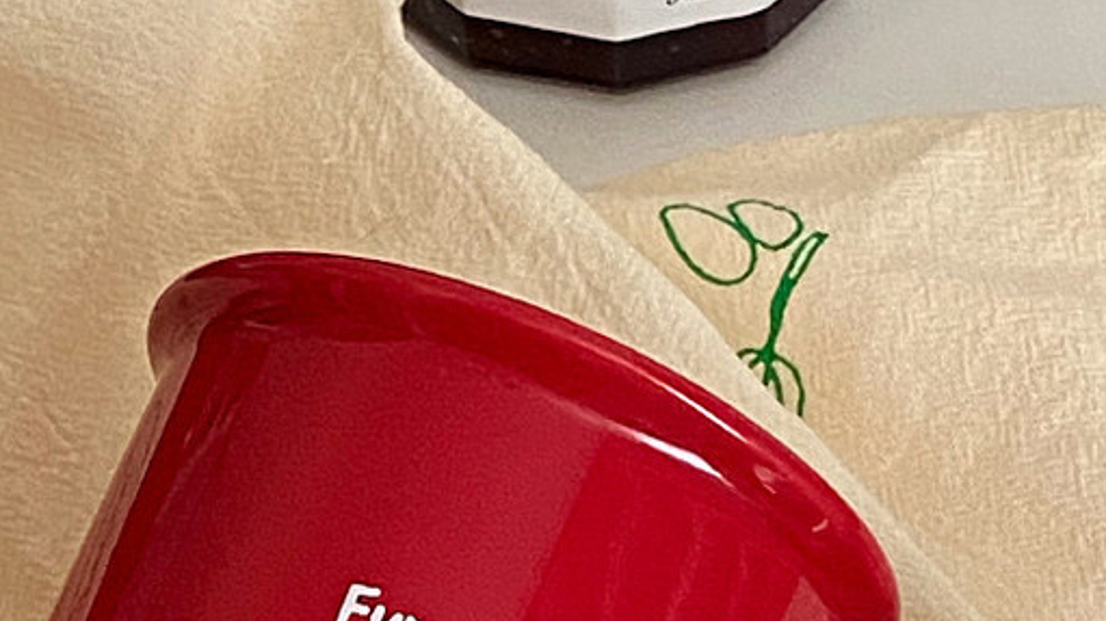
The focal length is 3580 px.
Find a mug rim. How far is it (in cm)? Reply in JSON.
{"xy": [557, 373], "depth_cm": 37.4}
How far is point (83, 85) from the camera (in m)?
0.493
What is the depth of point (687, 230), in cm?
50.4
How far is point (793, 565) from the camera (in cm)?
38.2
